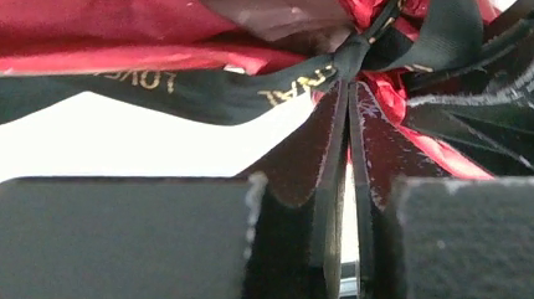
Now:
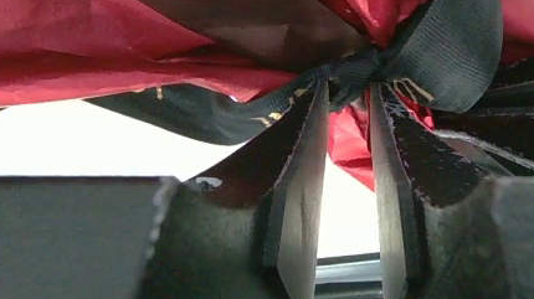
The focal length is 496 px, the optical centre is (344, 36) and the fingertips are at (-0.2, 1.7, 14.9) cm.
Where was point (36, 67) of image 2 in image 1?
[91, 42]
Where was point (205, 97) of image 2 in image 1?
[217, 74]
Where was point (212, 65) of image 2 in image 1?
[227, 47]
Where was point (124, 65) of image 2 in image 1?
[160, 47]
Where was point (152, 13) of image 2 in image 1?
[185, 6]
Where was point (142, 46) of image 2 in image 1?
[171, 35]
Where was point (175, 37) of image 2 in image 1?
[201, 27]
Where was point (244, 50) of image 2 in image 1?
[259, 34]
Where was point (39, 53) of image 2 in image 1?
[91, 35]
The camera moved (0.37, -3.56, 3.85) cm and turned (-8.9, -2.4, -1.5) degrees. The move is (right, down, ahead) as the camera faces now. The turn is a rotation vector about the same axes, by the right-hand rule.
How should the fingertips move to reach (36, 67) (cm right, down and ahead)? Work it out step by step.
In image 1: (91, 42)
Lens distortion: small
With the camera's turn undone = (91, 42) rotated by (8.9, 2.4, 1.5) degrees = (115, -41)
Disparity in y = -41 − 67 = -108 px
Pixels from centre = -41 − 36 = -77 px
Depth = (focal length × move down − pixels from centre × move ahead) ÷ disparity = (496 × (-3.56) − (-77) × 3.85) ÷ (-108) = (-1765.76 − (-296.45)) ÷ (-108) = -1469.31 ÷ (-108) = 13.6 cm
Right of the camera = (x − centre x) × depth ÷ focal length = (36 − 344) × 13.6 ÷ 496 = -8.4 cm
Down from the camera = (y − centre y) × depth ÷ focal length = (67 − 36) × 13.6 ÷ 496 = 0.8 cm
Offset = (right, down, depth) − fingertips = (-8.4, 0.8, 13.6) − (-0.2, 1.7, 14.9) = (-8.2, -0.9, -1.3) cm
Would closing now pinch that exact spot? no
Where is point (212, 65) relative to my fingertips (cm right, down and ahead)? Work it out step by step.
In image 1: (227, 47)
Lens distortion: small
With the camera's turn undone = (227, 47) rotated by (8.9, 2.4, 1.5) degrees = (249, -33)
Disparity in y = -33 − 65 = -98 px
Pixels from centre = -33 − 36 = -69 px
Depth = (focal length × move down − pixels from centre × move ahead) ÷ disparity = (496 × (-3.56) − (-69) × 3.85) ÷ (-98) = (-1765.76 − (-265.65)) ÷ (-98) = -1500.11 ÷ (-98) = 15.3 cm
Right of the camera = (x − centre x) × depth ÷ focal length = (212 − 344) × 15.3 ÷ 496 = -4.1 cm
Down from the camera = (y − centre y) × depth ÷ focal length = (65 − 36) × 15.3 ÷ 496 = 0.9 cm
Offset = (right, down, depth) − fingertips = (-4.1, 0.9, 15.3) − (-0.2, 1.7, 14.9) = (-3.9, -0.8, 0.4) cm
Would closing now pinch that exact spot? maybe
